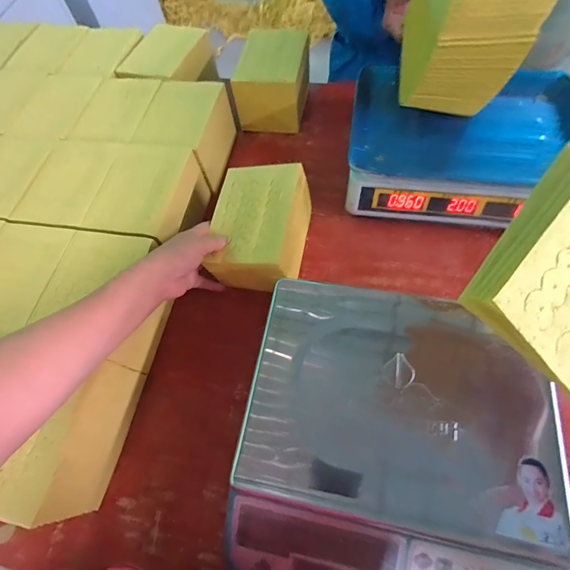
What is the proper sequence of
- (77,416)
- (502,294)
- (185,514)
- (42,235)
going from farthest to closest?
(42,235) > (185,514) > (77,416) > (502,294)

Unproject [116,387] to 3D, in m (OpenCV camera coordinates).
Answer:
(-0.203, 0.124, 0.416)

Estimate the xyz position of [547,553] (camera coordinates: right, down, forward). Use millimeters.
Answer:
(219, 224, 288)

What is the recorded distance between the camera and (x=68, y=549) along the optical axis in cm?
39.5

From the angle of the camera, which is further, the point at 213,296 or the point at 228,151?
the point at 228,151

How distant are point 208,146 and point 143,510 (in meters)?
0.527

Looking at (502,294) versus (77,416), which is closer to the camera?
(502,294)

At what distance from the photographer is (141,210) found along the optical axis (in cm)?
48.4

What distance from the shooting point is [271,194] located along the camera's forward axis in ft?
1.566

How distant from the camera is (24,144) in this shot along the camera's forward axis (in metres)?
0.554

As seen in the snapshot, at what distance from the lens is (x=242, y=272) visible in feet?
1.502

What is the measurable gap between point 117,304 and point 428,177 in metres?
0.445

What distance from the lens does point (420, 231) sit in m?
0.547

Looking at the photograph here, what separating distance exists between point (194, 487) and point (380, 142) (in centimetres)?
53.5

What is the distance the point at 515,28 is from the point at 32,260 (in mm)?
661

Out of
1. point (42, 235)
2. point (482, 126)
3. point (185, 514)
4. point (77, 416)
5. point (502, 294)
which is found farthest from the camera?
point (482, 126)

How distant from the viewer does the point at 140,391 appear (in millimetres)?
469

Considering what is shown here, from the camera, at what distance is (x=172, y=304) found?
523mm

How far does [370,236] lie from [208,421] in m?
0.365

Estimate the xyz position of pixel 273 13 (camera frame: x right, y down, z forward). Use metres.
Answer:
(-0.075, -1.825, 2.324)

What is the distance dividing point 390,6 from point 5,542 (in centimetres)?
92.4

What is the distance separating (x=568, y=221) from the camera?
202 mm

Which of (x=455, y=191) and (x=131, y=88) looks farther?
(x=131, y=88)
